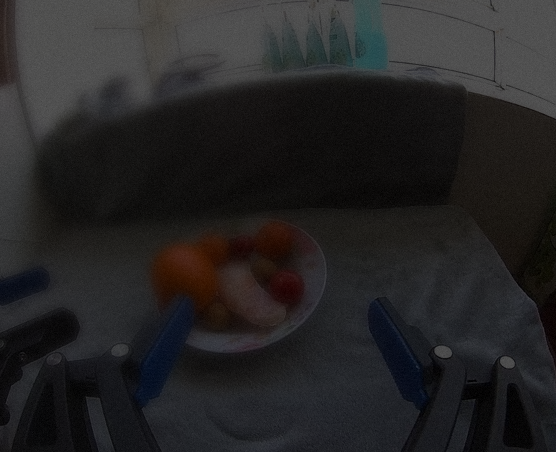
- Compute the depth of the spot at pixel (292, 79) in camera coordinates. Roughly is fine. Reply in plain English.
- Close to 11 inches.
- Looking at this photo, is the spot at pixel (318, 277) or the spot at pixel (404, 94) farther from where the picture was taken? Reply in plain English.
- Probably the spot at pixel (404, 94).
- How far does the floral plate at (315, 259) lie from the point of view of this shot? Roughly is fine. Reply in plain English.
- Somewhere near 10 inches.
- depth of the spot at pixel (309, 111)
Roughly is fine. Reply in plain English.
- I'd estimate 12 inches.
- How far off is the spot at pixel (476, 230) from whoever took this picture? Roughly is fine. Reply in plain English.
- Maybe 11 inches.
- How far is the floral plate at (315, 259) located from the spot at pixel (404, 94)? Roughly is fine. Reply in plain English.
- I'd say 10 inches.
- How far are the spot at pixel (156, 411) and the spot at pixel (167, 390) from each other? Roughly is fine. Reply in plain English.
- 1 inch or so.
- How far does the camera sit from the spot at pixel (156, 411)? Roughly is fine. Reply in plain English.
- The camera is 6 inches from the spot at pixel (156, 411).
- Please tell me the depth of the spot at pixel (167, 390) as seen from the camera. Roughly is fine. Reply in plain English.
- The depth is 7 inches.
